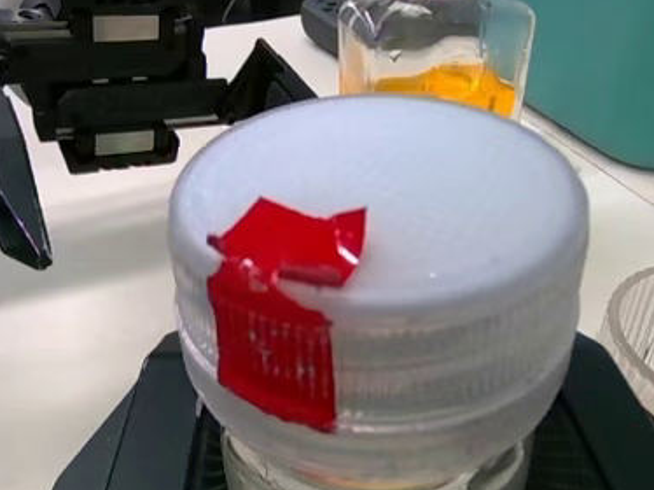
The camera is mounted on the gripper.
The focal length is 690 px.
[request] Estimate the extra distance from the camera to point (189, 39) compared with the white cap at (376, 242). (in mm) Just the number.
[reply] 147
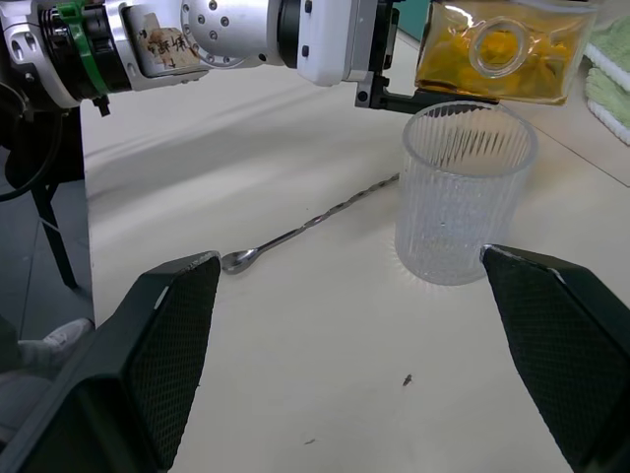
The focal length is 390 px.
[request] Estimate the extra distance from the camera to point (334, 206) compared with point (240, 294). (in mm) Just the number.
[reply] 44
